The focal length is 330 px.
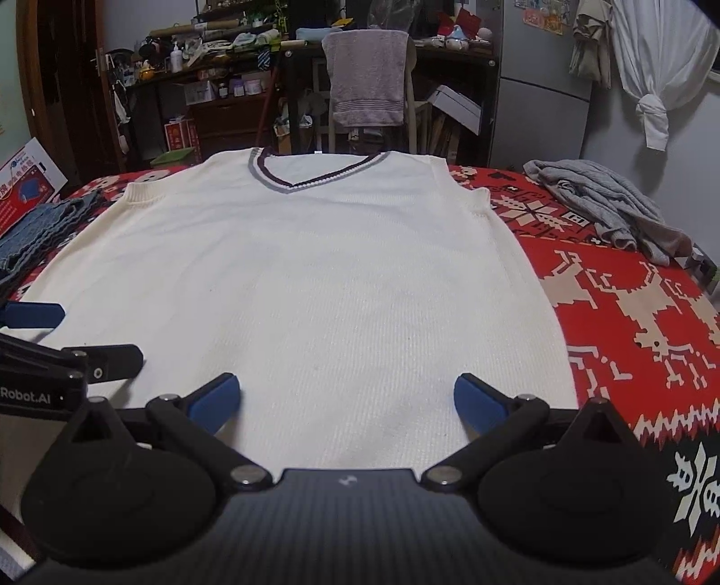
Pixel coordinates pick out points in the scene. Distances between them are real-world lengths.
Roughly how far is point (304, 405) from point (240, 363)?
0.041 m

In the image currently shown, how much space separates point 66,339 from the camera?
0.172 m

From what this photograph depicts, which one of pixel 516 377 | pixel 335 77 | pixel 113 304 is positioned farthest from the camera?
pixel 335 77

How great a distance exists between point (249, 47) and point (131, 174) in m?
1.332

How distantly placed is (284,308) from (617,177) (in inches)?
16.43

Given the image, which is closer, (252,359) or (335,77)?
(252,359)

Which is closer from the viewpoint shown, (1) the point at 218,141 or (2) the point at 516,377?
(2) the point at 516,377

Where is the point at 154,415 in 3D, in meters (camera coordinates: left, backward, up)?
(0.051, -0.074, -0.032)

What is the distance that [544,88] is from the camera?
109.7 centimetres

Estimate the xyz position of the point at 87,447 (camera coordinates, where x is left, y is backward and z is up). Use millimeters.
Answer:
(56, -51, -33)

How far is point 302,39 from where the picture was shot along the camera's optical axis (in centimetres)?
117.1

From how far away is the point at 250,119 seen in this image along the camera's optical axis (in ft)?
5.053

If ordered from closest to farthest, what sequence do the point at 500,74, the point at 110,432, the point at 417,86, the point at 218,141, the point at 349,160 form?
the point at 110,432, the point at 349,160, the point at 500,74, the point at 417,86, the point at 218,141

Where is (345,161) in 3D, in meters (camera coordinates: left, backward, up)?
(0.001, -0.433, 0.185)

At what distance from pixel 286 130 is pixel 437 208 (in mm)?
1537

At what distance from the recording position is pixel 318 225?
0.275 meters

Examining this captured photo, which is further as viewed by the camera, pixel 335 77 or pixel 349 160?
pixel 335 77

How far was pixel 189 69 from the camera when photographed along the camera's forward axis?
1.383 meters

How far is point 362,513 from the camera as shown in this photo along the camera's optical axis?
0.152ft

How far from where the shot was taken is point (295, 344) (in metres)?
0.168

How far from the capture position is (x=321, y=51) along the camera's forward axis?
1.217 m

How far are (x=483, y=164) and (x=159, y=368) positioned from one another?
163.1 cm

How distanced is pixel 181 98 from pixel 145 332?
236.0 cm
